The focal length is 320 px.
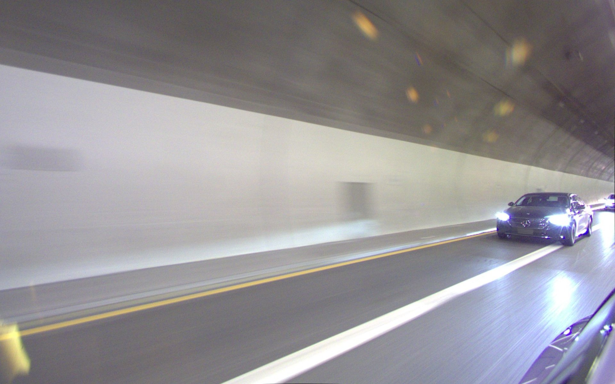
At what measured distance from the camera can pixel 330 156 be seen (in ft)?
28.5

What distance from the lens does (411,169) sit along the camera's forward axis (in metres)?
11.4

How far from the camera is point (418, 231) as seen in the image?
10.4 metres

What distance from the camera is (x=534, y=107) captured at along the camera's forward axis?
15415 millimetres

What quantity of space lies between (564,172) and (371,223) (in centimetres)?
2552

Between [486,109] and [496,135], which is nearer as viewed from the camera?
[486,109]

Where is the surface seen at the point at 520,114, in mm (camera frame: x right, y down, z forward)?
(10280, -3376, 15078)

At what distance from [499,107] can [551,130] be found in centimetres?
835

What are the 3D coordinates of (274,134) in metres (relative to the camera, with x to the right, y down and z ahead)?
(-0.68, -1.20, 7.40)

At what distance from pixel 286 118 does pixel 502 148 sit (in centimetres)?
1349

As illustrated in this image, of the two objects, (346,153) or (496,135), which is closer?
(346,153)

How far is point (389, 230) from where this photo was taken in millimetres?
10041

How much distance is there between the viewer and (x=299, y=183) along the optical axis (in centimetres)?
799

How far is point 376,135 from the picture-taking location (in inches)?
386

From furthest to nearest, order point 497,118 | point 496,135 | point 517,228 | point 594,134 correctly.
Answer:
point 594,134 > point 496,135 > point 497,118 > point 517,228

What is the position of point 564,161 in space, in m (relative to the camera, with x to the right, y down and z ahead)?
(20.46, -2.05, 24.89)

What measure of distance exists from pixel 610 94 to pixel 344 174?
1950 centimetres

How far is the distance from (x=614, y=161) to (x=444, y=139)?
41.6 meters

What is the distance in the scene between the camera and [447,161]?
13070 mm

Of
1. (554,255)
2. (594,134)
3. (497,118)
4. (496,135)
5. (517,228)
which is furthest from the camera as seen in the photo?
(594,134)

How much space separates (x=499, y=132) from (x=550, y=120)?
5.17 m

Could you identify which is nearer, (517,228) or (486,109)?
(517,228)

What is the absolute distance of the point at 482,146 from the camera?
14689 mm
